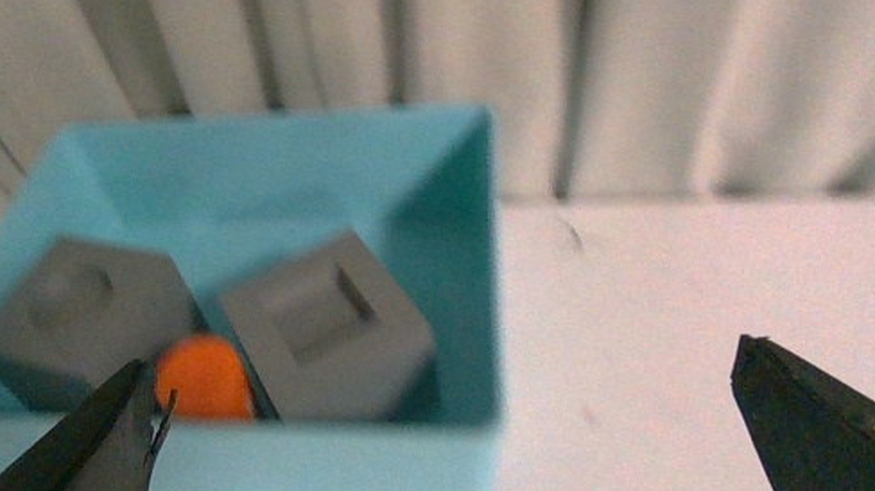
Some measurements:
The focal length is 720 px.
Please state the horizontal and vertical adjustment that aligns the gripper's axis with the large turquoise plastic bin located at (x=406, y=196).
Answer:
Right: 2.5 cm; down: 18.1 cm.
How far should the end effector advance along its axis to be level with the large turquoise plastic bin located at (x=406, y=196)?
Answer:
Approximately 37.1 cm.
